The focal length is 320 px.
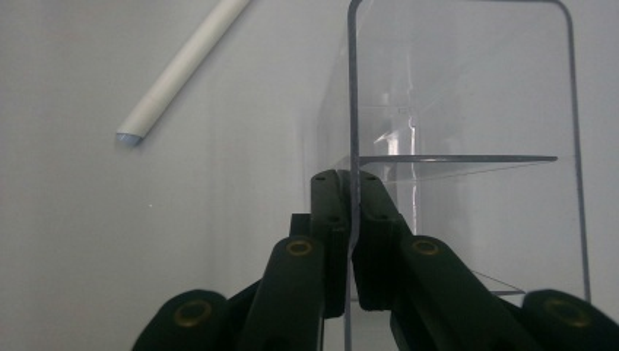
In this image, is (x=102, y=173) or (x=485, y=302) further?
(x=102, y=173)

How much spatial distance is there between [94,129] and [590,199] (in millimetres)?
329

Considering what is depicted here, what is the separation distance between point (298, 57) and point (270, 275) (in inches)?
6.72

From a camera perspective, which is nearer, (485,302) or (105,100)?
(485,302)

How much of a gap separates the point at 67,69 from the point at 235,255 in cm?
14.4

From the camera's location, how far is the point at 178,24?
0.639ft

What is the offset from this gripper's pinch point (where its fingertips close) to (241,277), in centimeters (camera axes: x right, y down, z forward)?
(-4.8, 5.2, 7.0)

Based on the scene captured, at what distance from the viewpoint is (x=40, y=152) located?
0.569ft

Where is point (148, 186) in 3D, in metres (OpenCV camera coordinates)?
(-0.092, 0.006, 0.180)

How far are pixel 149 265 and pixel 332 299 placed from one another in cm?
13.8

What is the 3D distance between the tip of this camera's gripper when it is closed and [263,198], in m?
0.09

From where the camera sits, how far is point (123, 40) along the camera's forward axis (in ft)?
0.62

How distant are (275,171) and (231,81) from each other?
62mm

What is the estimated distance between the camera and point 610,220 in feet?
0.74

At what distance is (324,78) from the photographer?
0.673 ft

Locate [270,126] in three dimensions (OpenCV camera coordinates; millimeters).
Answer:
(-24, -30, 196)

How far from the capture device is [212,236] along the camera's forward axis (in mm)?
183

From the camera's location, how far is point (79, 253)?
17.0 cm

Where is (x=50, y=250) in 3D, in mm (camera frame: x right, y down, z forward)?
(-138, 40, 168)

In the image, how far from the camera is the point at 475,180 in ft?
0.70

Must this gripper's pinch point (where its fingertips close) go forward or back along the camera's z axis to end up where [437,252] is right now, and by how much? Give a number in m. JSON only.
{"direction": "back", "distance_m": 0.043}

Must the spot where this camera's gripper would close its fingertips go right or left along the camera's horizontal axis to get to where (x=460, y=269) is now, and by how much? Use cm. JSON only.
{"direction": "right", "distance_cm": 2.2}

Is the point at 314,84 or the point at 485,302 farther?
the point at 314,84

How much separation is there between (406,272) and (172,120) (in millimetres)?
165

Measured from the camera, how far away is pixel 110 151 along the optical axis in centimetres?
17.9
